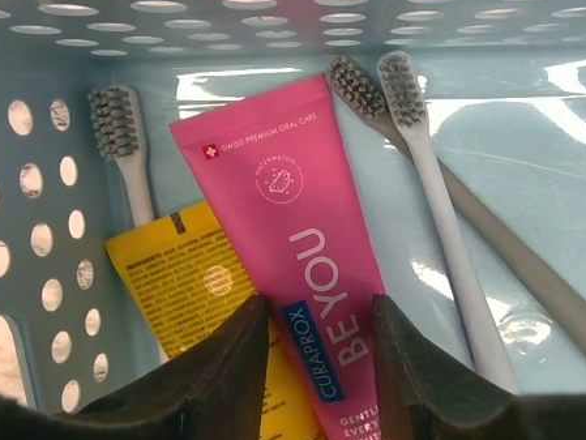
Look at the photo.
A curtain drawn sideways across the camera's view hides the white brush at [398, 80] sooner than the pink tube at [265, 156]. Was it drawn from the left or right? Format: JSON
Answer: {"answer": "right"}
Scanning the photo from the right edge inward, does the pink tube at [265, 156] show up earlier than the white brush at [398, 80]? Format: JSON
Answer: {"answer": "no"}
